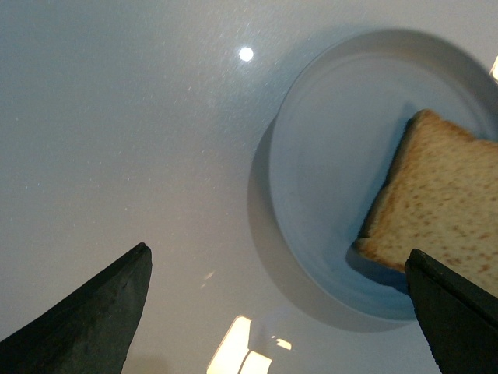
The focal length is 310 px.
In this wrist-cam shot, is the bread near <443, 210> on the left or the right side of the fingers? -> right
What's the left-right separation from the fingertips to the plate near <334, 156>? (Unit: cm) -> right 5 cm
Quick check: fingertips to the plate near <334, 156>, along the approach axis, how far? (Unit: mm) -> 129 mm
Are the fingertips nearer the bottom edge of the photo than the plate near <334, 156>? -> yes
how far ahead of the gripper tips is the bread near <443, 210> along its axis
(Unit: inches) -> 3 in
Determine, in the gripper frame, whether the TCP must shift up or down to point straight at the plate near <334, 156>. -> down
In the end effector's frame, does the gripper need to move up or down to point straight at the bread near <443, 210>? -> down
